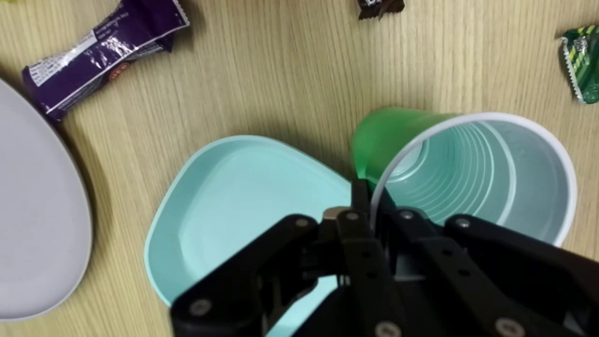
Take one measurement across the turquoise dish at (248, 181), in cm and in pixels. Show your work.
Actual size ≈ 15.7 cm
Edges: (145, 249), (310, 157)
Size in pixels = √((310 − 145)² + (249 − 157)²) = 189 px
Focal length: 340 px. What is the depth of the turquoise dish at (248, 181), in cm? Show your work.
Depth = focal length × actual size ÷ size in pixels = 340 × 15.7 ÷ 189 = 28.2 cm
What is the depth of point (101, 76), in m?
0.253
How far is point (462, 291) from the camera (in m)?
0.083
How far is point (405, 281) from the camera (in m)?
0.099
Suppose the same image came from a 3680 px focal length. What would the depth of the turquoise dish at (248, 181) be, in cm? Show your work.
Depth = focal length × actual size ÷ size in pixels = 3680 × 15.7 ÷ 189 = 305.7 cm
